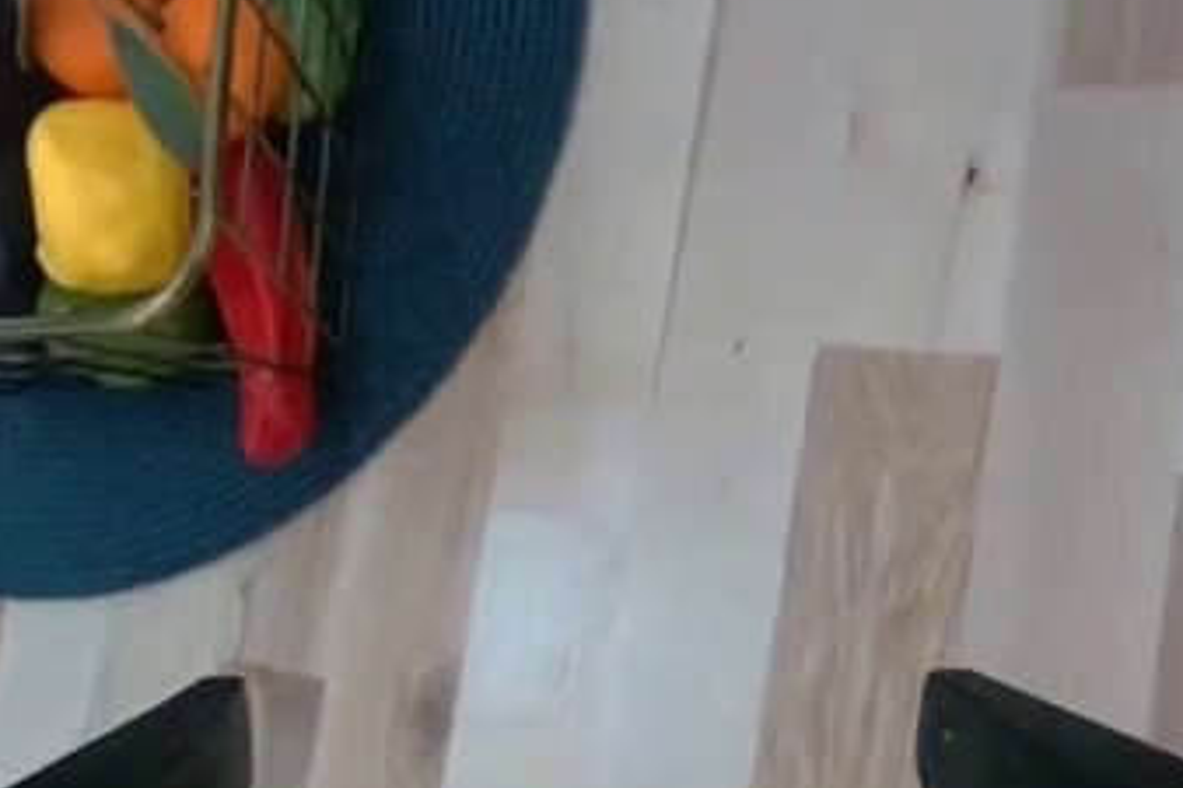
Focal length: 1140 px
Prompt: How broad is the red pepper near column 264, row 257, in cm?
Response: 2.8

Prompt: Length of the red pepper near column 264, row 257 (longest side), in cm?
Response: 9.3

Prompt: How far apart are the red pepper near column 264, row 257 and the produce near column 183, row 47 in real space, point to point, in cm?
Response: 6.0

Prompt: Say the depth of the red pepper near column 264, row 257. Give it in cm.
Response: 33.0

